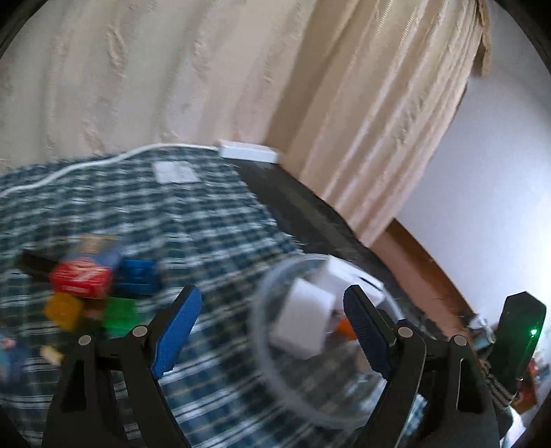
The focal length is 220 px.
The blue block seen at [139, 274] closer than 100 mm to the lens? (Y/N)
N

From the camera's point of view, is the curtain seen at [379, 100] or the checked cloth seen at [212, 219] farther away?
the curtain

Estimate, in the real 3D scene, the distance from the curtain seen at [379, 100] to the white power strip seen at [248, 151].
398 mm

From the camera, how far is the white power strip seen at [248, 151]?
508 mm

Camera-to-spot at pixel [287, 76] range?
437 mm

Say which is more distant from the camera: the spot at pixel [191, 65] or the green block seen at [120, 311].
the spot at pixel [191, 65]

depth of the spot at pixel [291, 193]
467 mm

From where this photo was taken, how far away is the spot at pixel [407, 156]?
1056 mm

